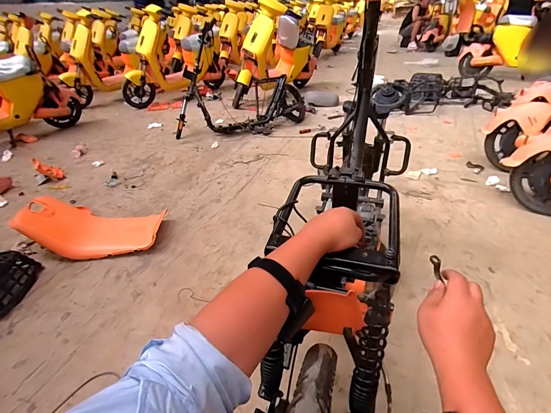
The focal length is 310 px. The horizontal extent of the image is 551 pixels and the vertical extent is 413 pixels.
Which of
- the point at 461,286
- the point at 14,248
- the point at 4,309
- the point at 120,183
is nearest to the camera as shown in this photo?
the point at 461,286

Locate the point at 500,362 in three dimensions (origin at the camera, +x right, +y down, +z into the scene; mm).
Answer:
(726, 505, 1026)

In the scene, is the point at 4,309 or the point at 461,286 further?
the point at 4,309

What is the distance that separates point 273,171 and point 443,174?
1.188 meters

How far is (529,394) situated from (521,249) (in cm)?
77.2

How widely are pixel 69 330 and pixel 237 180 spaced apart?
4.342 feet

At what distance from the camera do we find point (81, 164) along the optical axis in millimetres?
2317

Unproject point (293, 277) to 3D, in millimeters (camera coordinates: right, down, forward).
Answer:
(23, 94, 407)

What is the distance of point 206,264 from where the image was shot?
4.663ft

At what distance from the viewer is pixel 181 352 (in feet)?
0.966

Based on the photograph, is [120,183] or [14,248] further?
[120,183]

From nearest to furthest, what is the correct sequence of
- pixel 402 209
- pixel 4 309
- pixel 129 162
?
1. pixel 4 309
2. pixel 402 209
3. pixel 129 162

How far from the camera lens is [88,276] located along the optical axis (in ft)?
4.439

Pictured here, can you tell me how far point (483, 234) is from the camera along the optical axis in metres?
1.590

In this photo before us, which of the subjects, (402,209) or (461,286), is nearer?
(461,286)

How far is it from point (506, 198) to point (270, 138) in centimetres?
184.8

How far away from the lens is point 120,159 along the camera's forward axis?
2.459 meters

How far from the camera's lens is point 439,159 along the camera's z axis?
2.418 meters

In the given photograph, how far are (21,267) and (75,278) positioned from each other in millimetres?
216

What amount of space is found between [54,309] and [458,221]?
194.6cm

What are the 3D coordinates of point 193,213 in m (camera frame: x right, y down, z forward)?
(-0.485, 0.038, 1.792)

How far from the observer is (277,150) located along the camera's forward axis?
2.653 metres

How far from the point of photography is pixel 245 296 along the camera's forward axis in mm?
352
